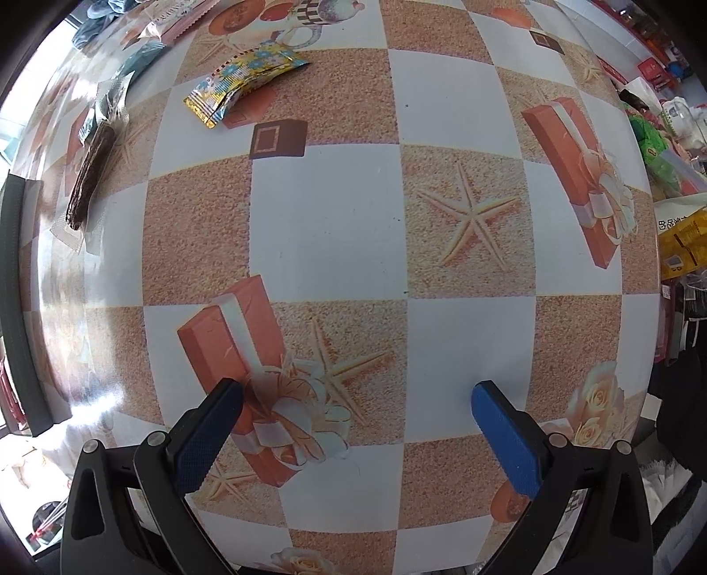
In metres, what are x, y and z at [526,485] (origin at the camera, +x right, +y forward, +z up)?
(0.047, 0.052, -0.051)

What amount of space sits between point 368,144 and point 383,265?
5.4 cm

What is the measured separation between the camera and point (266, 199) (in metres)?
0.108

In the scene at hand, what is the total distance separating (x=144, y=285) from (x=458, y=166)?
0.165 m

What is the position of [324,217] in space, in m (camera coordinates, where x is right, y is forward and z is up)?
(-0.013, 0.108, 0.034)

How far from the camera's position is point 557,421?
4.31 inches

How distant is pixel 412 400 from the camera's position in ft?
0.364

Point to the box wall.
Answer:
(18, 310)

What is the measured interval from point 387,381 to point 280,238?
0.245ft

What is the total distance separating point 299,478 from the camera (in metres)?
0.115

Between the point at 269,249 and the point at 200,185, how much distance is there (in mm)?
52

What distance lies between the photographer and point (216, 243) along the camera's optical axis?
11.0cm

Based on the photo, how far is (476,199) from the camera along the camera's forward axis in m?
0.105

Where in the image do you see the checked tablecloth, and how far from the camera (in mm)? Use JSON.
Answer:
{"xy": [327, 230], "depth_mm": 108}

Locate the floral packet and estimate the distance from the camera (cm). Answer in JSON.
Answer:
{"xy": [243, 82], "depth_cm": 9.5}

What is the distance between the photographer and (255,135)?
4.19 inches

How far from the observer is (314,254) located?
0.109 meters
